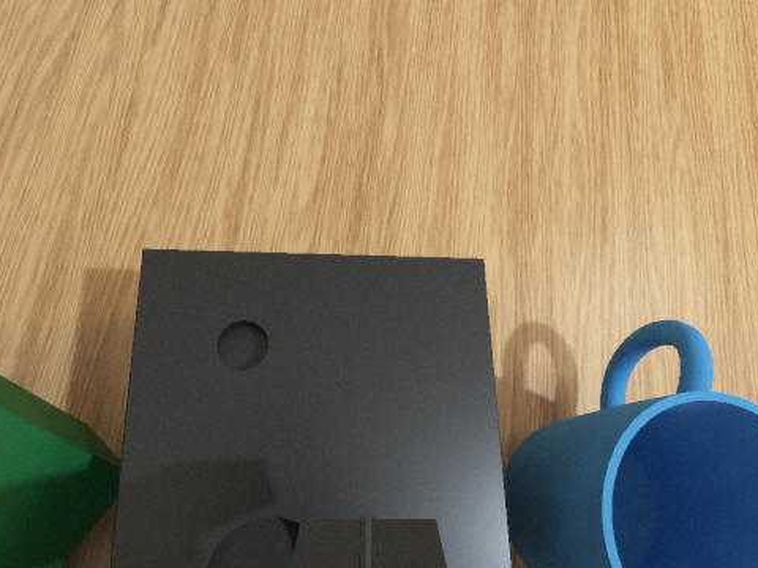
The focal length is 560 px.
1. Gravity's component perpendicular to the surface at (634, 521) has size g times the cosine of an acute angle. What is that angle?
0°.
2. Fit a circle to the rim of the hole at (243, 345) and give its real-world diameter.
1.6 cm.
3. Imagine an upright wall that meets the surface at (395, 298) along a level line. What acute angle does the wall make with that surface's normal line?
0°.
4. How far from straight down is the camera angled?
20°.
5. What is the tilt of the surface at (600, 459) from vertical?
0°.
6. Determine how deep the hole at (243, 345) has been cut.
0.8 cm.
